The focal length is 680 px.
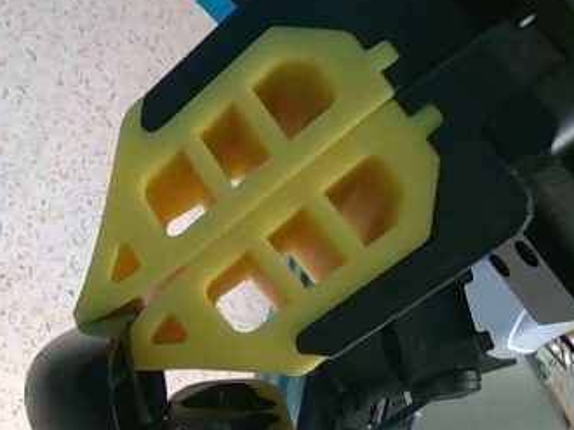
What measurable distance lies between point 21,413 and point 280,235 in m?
0.298

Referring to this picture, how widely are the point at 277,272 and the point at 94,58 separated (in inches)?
17.41

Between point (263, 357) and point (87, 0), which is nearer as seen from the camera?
point (263, 357)

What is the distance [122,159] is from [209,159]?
14 millimetres

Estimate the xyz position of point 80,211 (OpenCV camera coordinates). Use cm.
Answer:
(-13.3, -0.2, 43.4)

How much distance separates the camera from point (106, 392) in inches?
3.65

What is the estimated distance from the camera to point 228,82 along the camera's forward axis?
0.339ft

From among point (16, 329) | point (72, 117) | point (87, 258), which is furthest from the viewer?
point (72, 117)

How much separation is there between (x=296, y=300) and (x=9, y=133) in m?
0.366

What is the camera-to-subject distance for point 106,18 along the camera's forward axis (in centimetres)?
53.2

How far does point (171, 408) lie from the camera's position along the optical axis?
101mm

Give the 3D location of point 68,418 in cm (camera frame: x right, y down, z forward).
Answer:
(-3.2, 2.9, 9.5)

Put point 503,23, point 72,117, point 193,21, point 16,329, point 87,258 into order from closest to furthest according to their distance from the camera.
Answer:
1. point 503,23
2. point 16,329
3. point 87,258
4. point 72,117
5. point 193,21

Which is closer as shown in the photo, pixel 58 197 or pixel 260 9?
pixel 260 9

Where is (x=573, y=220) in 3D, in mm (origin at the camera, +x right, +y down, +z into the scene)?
(52, 1, 125)

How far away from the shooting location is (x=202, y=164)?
0.104 metres

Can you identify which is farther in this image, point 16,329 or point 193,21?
point 193,21

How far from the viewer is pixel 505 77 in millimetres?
95

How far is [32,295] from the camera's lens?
1.250ft

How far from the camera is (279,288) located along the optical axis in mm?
101

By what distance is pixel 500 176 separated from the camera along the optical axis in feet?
0.309

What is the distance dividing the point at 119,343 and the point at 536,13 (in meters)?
0.075

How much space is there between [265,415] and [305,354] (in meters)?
0.011
